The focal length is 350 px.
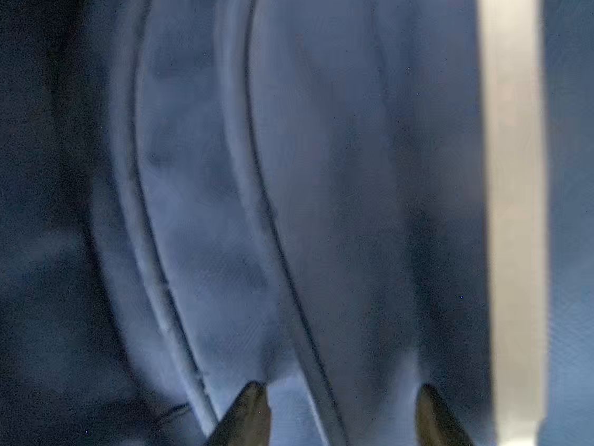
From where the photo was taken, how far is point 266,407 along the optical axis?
94 mm

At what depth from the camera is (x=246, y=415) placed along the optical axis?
0.084 metres

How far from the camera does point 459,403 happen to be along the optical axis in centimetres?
9.3

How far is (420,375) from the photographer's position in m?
0.102

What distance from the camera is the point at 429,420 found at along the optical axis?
0.261 feet

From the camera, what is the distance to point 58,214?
0.091 meters

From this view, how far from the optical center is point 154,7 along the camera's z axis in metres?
0.070

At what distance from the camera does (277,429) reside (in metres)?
0.114

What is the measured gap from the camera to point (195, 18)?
7.2 cm

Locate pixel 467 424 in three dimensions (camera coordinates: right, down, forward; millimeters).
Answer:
(45, 50, 92)
